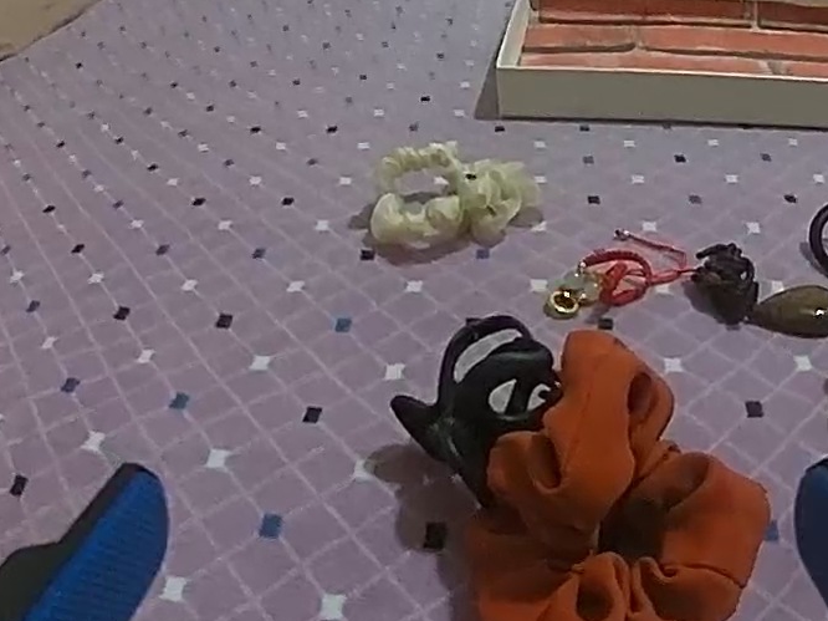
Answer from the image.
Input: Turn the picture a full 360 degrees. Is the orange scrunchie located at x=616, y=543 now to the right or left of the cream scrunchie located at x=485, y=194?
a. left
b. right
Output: b
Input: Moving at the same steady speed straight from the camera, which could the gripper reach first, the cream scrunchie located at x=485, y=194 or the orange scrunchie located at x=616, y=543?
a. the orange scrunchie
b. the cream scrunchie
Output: a
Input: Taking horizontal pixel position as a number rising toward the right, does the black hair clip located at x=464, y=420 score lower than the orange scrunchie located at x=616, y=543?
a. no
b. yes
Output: b
